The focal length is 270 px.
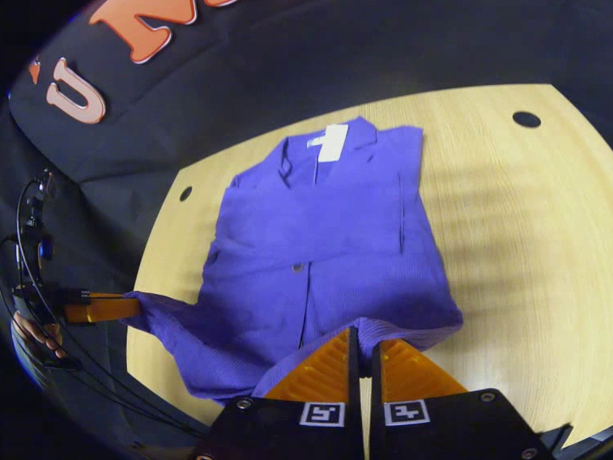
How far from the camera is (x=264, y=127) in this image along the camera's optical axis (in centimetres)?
59.1

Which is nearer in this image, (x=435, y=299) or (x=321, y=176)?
(x=435, y=299)

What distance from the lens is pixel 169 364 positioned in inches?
15.48

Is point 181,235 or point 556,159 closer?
point 556,159

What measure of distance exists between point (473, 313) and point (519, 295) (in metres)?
0.06

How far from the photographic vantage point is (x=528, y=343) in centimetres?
16.6

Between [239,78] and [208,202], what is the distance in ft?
1.05

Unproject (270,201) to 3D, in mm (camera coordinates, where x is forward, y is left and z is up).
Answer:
(434, 63, 54)

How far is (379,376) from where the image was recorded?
0.288ft

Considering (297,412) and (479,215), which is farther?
(479,215)

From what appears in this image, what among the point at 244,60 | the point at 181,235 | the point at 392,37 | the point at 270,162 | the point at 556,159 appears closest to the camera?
the point at 556,159

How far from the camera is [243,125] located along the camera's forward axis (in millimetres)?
577

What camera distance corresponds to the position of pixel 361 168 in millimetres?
394

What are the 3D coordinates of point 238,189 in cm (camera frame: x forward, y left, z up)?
(50.0, 13.7, 8.9)

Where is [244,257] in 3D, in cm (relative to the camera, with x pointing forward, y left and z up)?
(39.6, 9.7, -4.7)

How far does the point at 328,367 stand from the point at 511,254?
0.840ft

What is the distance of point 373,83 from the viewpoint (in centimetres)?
42.6

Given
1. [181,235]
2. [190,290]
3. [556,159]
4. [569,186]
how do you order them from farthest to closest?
[181,235] > [190,290] > [556,159] > [569,186]

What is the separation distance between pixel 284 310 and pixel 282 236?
12.2 cm

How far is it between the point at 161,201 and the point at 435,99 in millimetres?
828

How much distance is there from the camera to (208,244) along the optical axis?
19.61 inches

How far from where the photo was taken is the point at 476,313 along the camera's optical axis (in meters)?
0.22

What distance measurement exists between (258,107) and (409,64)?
1.083 ft
